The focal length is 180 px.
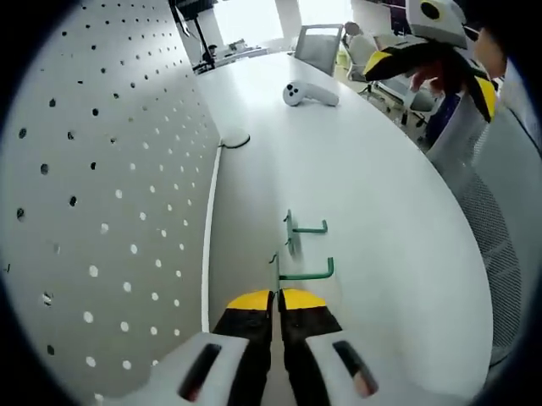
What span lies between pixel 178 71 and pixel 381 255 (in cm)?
32.6

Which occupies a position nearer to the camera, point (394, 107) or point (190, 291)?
point (190, 291)

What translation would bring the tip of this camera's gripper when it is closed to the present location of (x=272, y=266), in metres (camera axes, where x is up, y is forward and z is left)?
(-0.009, 0.048, -0.002)

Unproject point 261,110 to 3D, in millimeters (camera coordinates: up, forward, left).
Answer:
(229, 383, 28)

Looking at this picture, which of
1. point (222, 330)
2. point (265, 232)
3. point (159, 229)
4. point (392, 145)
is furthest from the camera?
point (392, 145)

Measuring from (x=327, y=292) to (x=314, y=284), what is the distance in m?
0.014

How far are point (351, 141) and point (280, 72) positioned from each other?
1.987ft

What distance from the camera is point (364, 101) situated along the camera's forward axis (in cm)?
35.0

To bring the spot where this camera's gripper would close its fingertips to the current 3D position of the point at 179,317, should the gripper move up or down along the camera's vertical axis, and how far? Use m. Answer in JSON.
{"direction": "down", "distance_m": 0.040}

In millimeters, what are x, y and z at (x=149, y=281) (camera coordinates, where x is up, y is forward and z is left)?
(-52, 94, 85)

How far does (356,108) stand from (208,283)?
427 mm

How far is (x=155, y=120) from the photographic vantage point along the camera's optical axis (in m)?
0.124

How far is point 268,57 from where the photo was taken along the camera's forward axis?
3.593 ft

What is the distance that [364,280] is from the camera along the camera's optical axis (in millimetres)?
145

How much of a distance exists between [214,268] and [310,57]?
117.5 centimetres

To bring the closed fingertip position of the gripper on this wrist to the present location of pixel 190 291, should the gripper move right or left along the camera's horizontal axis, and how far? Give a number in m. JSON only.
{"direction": "left", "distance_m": 0.074}

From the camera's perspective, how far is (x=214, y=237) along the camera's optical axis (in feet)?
0.669

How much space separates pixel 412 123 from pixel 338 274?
1915 millimetres

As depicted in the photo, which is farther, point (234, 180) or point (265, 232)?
point (234, 180)

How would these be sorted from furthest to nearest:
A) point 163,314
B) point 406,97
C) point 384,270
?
point 406,97, point 384,270, point 163,314

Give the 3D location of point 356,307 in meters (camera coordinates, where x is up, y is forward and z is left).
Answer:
(-0.092, 0.132, -0.077)

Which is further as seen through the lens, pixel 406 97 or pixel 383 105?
pixel 383 105

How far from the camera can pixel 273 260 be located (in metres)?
0.175

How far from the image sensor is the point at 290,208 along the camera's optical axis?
208 millimetres

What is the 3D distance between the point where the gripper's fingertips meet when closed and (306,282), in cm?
5.1

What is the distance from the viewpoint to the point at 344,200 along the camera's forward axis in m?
0.200

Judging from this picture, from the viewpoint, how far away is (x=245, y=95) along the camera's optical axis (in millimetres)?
484
